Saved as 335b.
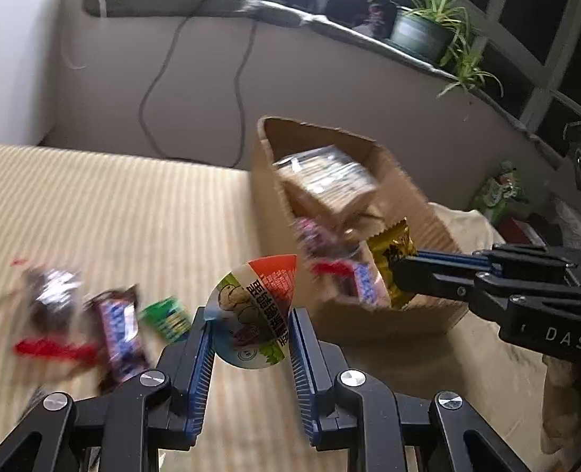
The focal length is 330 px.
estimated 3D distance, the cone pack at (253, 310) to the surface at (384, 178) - 33.0 centimeters.
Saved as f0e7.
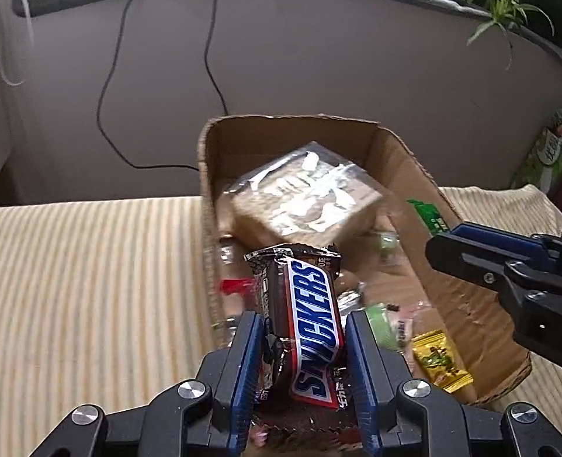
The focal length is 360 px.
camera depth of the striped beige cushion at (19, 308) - 19.9 centimeters.
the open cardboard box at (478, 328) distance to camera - 20.6 centimeters.
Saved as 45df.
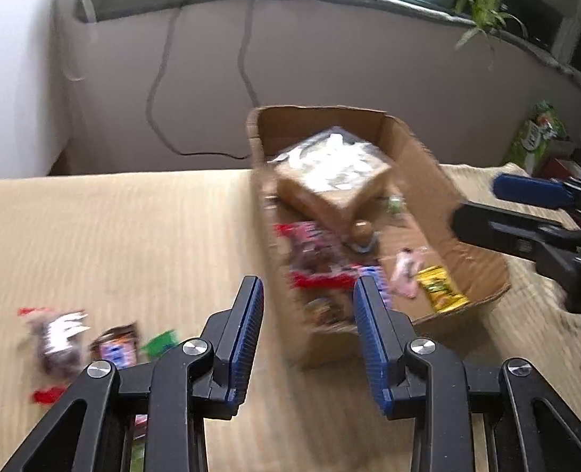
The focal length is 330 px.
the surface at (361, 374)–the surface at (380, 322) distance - 13.8 centimeters.
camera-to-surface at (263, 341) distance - 22.0 centimeters.
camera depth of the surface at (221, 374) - 7.7 centimeters.
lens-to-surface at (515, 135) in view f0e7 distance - 71.1 centimeters.
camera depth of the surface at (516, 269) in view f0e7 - 11.5 centimeters.
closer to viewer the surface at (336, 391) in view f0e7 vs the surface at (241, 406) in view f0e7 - The surface at (241, 406) in view f0e7.
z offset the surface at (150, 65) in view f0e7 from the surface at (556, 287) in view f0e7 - 38.1 centimeters.
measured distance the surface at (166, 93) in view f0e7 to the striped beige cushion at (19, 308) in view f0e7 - 41.5 centimeters.
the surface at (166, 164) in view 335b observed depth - 32.8 centimeters.
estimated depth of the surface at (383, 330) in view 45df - 8.8 centimeters.
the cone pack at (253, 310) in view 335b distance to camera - 10.5 centimeters.
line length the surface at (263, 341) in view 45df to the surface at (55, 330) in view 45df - 14.4 centimeters.
